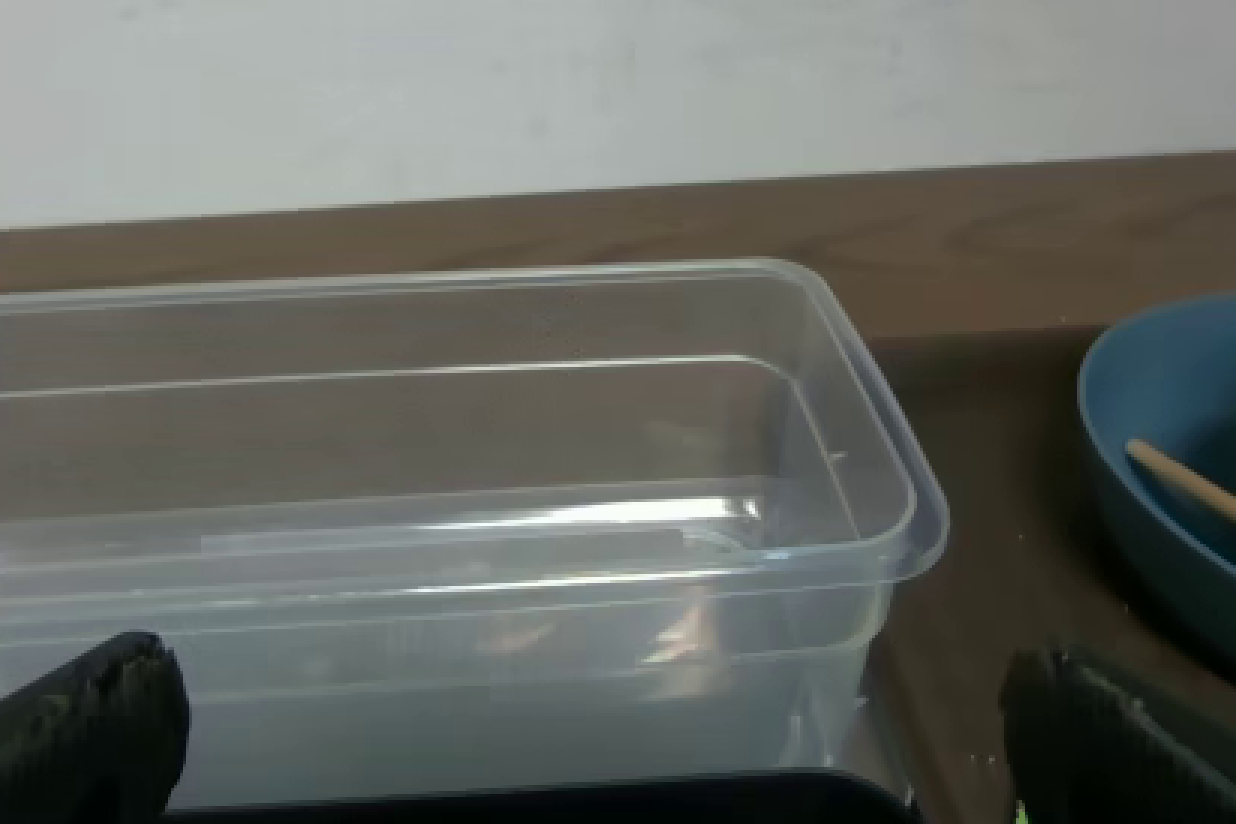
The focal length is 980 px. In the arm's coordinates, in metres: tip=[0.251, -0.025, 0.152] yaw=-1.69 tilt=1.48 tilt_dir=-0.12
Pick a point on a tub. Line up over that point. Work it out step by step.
Tub: at (290, 509)
Where the gripper would land: below the image
Gap right in the image ≈ -0.110 m
Gap up in the image ≈ 0.202 m
Image right, in the arm's axes = (cos(yaw), sin(yaw)) = (cos(-1.69), sin(-1.69)) = (-0.119, -0.993)
Image up, in the arm's axes = (-sin(yaw), cos(yaw)) = (0.993, -0.119)
Move = gap right × image right + gap up × image up = -0.110 × (-0.119, -0.993) + 0.202 × (0.993, -0.119) = (0.214, 0.085) m
Goal = tip + move = (0.251, -0.025) + (0.214, 0.085) = (0.465, 0.060) m
Distance to move = √(0.214² + 0.085²) = 0.230 m
Lined up already (within 0.02 m)? 0.230 ≥ 0.02, so no
